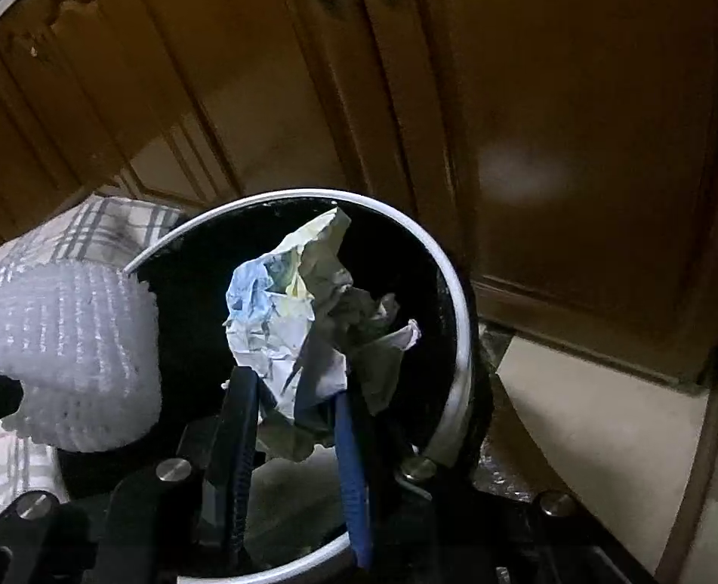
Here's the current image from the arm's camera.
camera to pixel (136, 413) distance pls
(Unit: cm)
13.7 cm.
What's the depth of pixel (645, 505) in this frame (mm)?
509 mm.
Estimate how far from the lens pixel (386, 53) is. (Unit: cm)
45.5 cm.
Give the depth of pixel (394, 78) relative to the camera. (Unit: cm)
47.9 cm.
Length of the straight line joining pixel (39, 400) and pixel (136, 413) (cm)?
3.5 cm.
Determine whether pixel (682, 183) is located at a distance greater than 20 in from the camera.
No.
